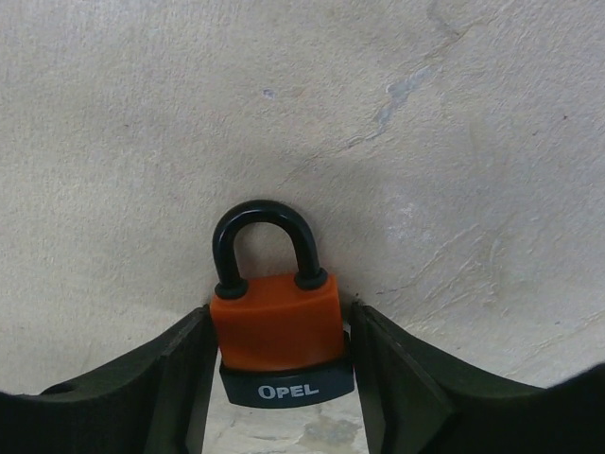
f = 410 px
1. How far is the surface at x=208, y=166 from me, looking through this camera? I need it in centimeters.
12.4 centimeters
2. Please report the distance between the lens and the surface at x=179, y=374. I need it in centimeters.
9.2 centimeters
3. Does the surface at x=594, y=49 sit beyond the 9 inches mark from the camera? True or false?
false
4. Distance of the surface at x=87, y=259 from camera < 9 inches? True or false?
true
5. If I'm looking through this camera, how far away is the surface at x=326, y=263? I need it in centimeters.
14.1 centimeters
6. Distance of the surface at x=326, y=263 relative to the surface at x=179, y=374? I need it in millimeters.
65 millimeters
